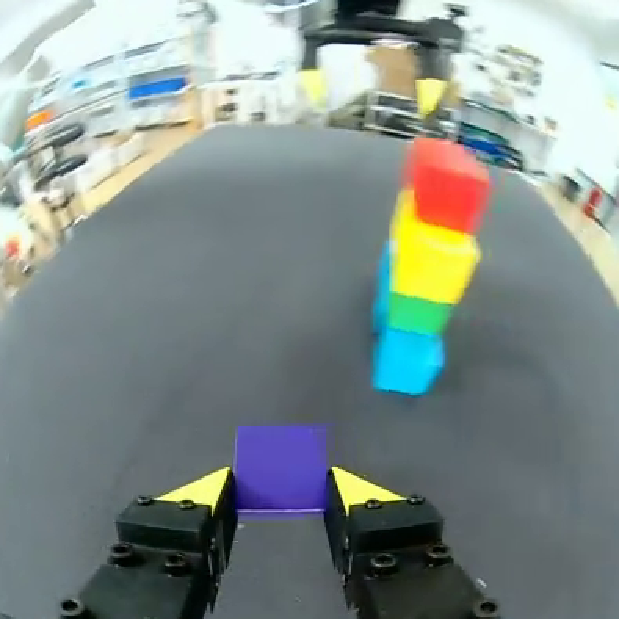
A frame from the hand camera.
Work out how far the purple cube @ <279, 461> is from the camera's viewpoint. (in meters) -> 0.102
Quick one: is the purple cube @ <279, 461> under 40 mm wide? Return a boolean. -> true
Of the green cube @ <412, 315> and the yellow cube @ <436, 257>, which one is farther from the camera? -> green cube
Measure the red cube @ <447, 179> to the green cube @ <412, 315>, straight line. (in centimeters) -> 7.1
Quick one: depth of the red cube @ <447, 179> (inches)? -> 4.6
